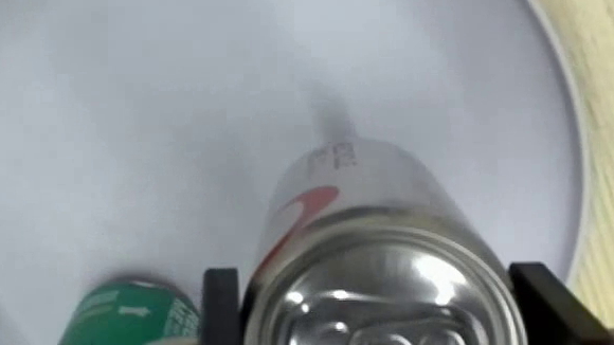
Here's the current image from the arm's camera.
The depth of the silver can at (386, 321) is 15 cm.
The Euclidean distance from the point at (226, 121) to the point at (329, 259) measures 14 cm.
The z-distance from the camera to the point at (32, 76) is 28 cm.
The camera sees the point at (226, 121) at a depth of 28 cm.
